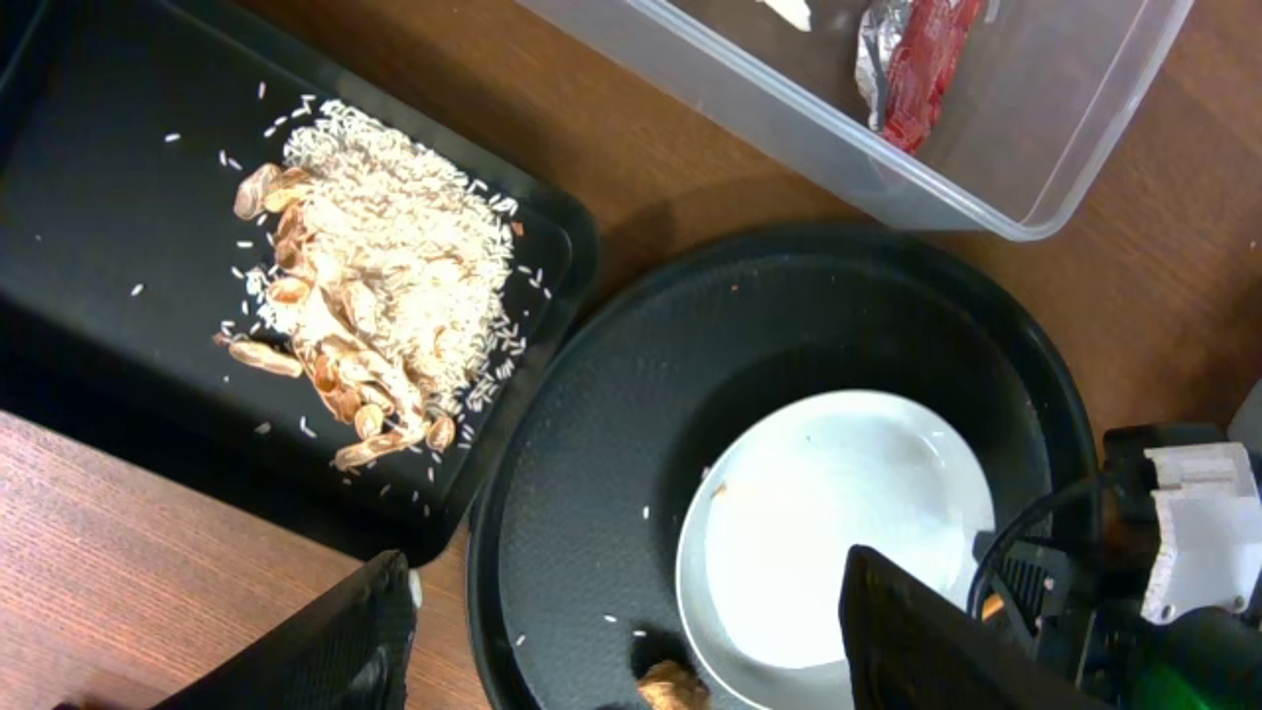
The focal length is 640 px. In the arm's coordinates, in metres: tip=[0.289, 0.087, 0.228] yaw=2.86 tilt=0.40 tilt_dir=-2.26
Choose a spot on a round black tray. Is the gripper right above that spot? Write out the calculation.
Round black tray: at (803, 312)
Where the gripper would land: (552, 380)
Offset right in the picture ~ 0.134 m
Offset up in the picture ~ 0.036 m
Picture right, in the arm's axes = (cos(yaw), sin(yaw)) = (cos(2.86), sin(2.86)) = (-0.961, 0.278)
Picture up, in the arm's axes = (-sin(yaw), cos(yaw)) = (-0.278, -0.961)
Move = offset right * picture right + offset up * picture up = 0.134 * (-0.961, 0.278) + 0.036 * (-0.278, -0.961) = (-0.139, 0.003) m
New position = tip + move = (0.289, 0.087) + (-0.139, 0.003) = (0.150, 0.090) m
Distance to move = sqrt((-0.139)**2 + 0.003**2) = 0.139 m
Lined up (within 0.02 m)? 0.139 >= 0.02, so no
